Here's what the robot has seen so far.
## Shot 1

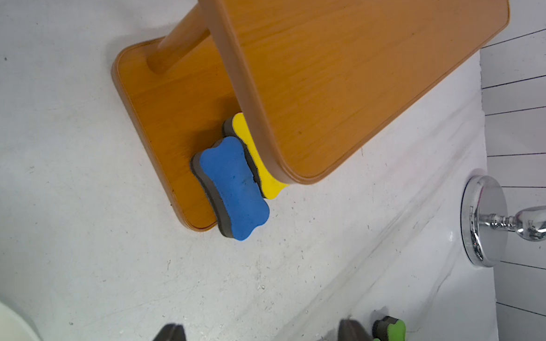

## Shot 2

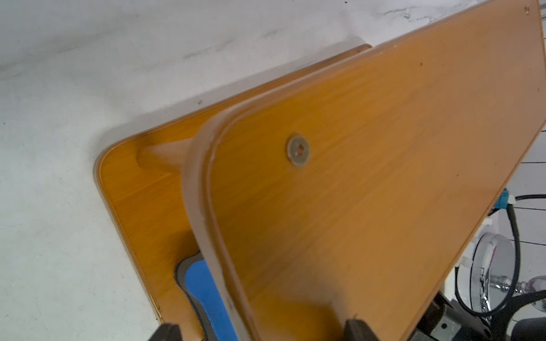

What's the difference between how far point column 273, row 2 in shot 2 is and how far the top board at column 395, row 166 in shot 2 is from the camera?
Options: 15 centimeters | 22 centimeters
15 centimeters

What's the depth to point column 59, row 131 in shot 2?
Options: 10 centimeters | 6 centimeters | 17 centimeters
17 centimeters

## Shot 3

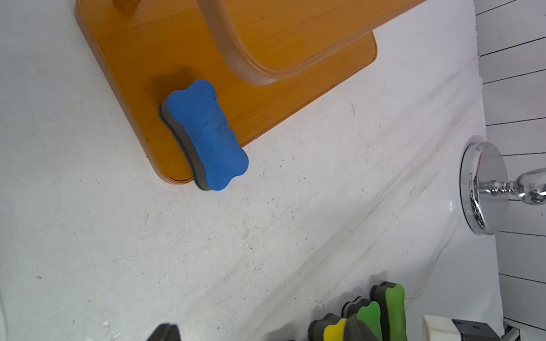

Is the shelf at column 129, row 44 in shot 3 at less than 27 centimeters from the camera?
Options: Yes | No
Yes

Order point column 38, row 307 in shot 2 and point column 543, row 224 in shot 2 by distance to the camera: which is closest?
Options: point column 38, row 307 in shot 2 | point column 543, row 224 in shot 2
point column 38, row 307 in shot 2

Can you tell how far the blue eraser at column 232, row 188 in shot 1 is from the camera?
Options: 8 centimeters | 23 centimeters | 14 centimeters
23 centimeters

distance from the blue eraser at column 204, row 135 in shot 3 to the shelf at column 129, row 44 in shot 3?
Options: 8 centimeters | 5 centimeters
8 centimeters

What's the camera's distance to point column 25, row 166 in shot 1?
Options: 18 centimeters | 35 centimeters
18 centimeters

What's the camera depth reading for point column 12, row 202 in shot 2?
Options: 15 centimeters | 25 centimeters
15 centimeters

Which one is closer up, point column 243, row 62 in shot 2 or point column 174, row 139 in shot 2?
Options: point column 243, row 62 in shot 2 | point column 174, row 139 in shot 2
point column 174, row 139 in shot 2

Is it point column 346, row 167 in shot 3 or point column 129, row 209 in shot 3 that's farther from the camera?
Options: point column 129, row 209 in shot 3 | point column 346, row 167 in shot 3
point column 346, row 167 in shot 3

